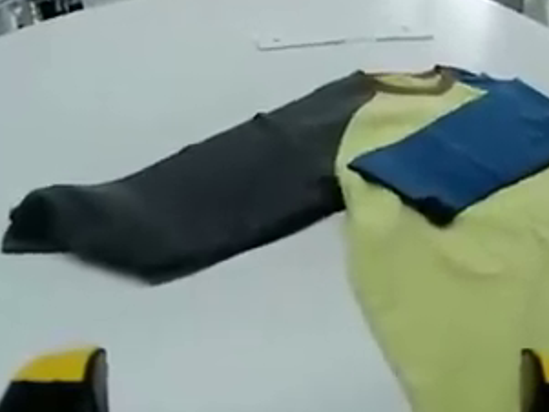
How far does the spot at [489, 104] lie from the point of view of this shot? approx. 38 centimetres
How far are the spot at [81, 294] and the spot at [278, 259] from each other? approx. 13 centimetres
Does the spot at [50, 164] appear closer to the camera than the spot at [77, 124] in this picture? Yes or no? yes
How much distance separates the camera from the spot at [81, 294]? approx. 23 centimetres
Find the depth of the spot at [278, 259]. approx. 24 centimetres
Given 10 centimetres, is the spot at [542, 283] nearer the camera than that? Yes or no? no
